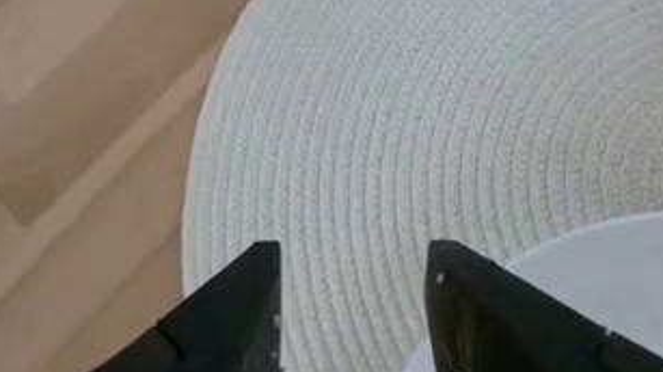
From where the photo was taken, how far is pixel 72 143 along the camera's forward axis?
26.4 centimetres

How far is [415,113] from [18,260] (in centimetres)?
15.6

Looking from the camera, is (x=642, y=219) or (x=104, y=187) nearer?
(x=642, y=219)

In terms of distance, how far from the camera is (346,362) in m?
0.227

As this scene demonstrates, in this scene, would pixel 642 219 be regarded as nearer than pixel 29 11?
Yes

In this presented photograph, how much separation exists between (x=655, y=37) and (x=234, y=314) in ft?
0.744

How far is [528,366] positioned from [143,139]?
21.5 cm

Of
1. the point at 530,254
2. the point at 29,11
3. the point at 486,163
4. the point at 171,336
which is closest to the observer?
the point at 171,336

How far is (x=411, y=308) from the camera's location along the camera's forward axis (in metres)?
0.232

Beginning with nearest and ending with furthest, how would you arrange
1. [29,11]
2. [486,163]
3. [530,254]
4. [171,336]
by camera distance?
1. [171,336]
2. [530,254]
3. [486,163]
4. [29,11]

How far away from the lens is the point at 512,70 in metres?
0.256

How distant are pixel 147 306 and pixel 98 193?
0.048m

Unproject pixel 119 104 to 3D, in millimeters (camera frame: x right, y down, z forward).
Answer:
(-84, -32, 268)

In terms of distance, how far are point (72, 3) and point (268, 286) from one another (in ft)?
0.779

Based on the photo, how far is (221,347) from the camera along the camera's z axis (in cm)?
7.0

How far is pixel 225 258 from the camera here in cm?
24.3

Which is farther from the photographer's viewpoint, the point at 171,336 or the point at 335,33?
the point at 335,33

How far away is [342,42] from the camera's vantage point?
0.264 metres

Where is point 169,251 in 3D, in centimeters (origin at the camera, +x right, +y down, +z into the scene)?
(-5.8, 2.3, 24.7)

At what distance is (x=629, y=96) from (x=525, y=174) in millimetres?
46

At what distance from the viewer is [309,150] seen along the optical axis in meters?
0.253

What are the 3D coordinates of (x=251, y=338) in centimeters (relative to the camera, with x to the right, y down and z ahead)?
(-0.9, 1.6, 7.5)

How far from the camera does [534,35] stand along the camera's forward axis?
0.259 meters
